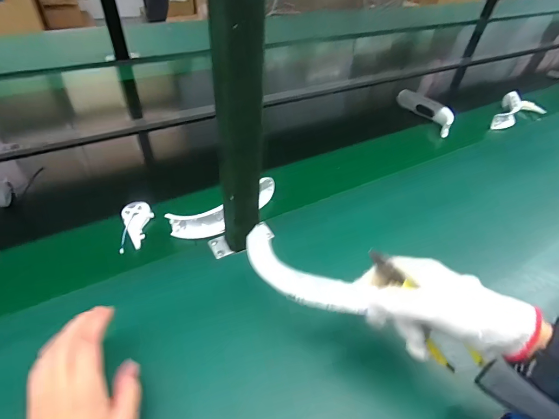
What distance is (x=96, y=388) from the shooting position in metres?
0.287

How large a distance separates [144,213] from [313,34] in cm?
208.7

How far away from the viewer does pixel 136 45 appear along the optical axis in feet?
3.773

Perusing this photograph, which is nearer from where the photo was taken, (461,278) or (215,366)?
(461,278)

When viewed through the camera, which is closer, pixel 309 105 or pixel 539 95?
pixel 539 95

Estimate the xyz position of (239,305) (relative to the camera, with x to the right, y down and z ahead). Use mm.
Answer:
(-53, 129, 433)

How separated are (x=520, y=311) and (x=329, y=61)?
7.747 feet

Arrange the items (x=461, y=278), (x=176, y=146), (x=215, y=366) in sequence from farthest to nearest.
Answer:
(x=176, y=146) > (x=215, y=366) > (x=461, y=278)

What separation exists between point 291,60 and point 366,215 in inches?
80.68

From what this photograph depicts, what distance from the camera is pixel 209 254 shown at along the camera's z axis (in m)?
0.501

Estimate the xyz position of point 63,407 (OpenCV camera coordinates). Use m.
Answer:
(-0.182, 0.167, 0.272)

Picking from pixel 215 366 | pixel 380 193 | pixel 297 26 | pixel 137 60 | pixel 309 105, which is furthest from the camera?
pixel 309 105

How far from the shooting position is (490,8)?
1941mm

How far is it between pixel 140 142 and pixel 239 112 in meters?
1.037

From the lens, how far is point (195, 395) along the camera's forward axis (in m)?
0.367

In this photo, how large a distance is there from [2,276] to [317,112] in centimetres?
240.7

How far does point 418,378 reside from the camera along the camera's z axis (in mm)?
413

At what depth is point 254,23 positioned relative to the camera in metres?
0.302

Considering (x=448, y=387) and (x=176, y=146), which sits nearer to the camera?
(x=448, y=387)

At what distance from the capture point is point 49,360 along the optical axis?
0.296 m

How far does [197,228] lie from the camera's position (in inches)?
21.06

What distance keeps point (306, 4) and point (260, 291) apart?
6.583 feet

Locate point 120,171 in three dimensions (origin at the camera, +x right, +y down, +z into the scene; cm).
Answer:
(-62.9, -14.9, 127.5)
